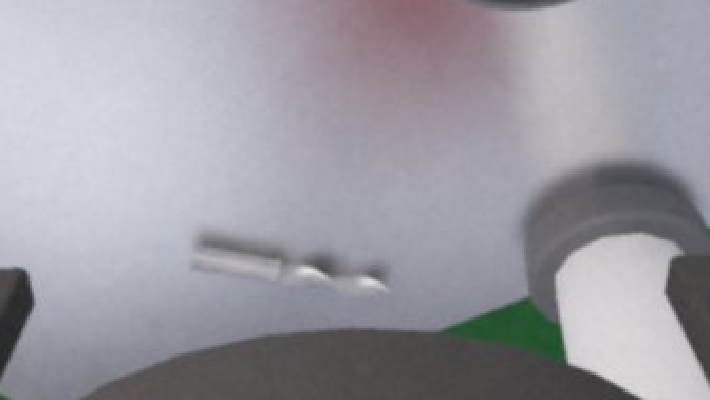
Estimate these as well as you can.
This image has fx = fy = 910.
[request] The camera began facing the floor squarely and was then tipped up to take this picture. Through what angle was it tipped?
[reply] 44°.
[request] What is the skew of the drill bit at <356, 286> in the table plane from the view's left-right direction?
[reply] 14°.
